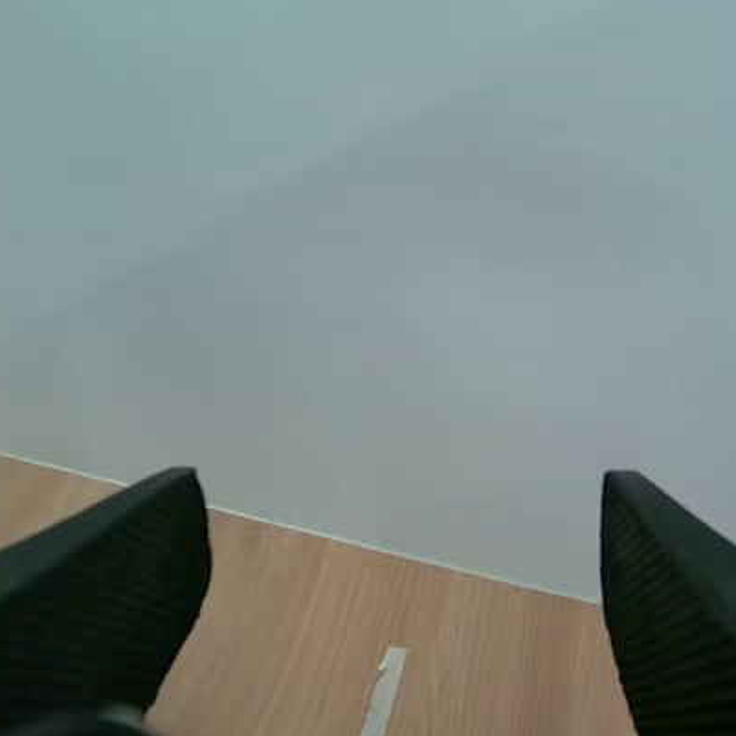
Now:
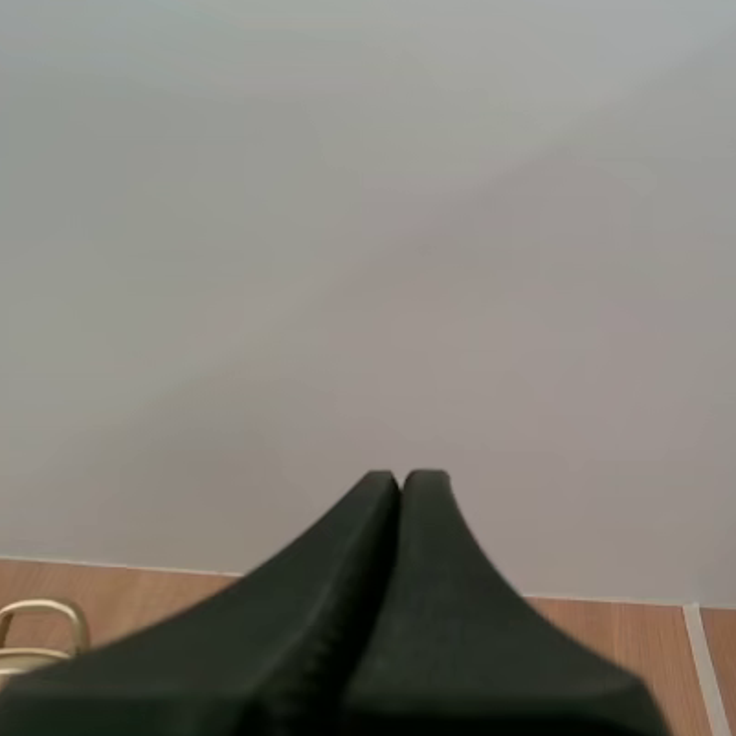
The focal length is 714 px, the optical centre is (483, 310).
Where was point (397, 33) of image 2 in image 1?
out of view
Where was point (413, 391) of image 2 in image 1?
[364, 336]
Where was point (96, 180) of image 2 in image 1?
out of view
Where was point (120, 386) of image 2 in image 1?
[24, 276]
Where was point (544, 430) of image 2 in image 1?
[522, 406]
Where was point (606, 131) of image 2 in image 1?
[648, 19]
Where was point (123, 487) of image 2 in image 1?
[41, 387]
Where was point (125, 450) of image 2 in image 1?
[38, 348]
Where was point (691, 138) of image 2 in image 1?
out of view
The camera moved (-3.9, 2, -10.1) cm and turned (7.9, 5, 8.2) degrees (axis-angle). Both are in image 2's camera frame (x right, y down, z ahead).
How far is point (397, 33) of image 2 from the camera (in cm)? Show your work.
In image 1: out of view, so can't triangulate
Depth by eye ~ 33.1 cm
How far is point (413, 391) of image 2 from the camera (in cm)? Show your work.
In image 1: (364, 336)
Lens distortion: small
Corrected for the turn = (364, 336) rotated by (-7.9, -5, -8.2) degrees = (309, 459)
Disparity in x = 309 - 413 = -104 px
Pixels from centre = 309 - 483 = -174 px
Depth = (focal length * move right - pixels from centre * move ahead) / disparity = (714 * (-3.9) - (-174) * (-10.1)) / (-104) = (-2784.6 - 1757.4) / (-104) = -4542 / (-104) = 43.7 cm
